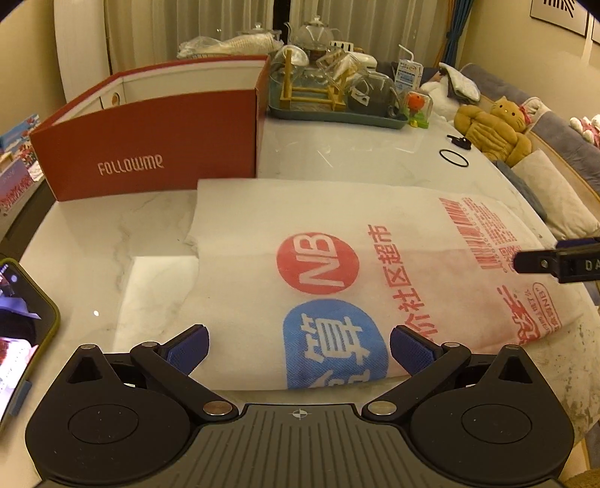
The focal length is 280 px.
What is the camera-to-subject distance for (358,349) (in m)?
0.166

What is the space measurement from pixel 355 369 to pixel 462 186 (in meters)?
0.312

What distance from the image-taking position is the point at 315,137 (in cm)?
37.7

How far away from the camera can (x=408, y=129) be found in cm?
45.3

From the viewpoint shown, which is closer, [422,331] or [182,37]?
[422,331]

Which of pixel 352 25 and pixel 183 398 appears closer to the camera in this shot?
pixel 183 398

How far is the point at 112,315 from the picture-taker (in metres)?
0.173

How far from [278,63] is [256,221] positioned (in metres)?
0.361

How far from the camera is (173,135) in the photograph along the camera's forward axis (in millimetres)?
224

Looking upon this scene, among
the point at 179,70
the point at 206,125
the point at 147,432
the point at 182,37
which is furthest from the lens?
the point at 182,37

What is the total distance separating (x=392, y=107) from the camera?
444mm

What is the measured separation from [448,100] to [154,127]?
5.852ft

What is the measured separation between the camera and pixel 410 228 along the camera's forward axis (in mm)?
253

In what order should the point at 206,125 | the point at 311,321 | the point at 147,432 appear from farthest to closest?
the point at 206,125, the point at 311,321, the point at 147,432

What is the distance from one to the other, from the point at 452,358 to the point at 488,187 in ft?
1.264

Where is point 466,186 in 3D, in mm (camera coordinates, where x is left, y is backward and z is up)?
(-237, -339, 103)

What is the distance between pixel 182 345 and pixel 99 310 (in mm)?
125

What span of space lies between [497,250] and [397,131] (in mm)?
288

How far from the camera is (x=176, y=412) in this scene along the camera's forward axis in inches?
2.17

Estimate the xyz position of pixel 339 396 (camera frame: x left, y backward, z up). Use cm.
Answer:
(-2.3, -15.3, -8.2)

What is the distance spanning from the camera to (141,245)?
0.723ft

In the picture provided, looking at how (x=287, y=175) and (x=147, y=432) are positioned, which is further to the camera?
(x=287, y=175)

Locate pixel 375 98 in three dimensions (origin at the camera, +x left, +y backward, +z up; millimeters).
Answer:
(-136, -436, 289)
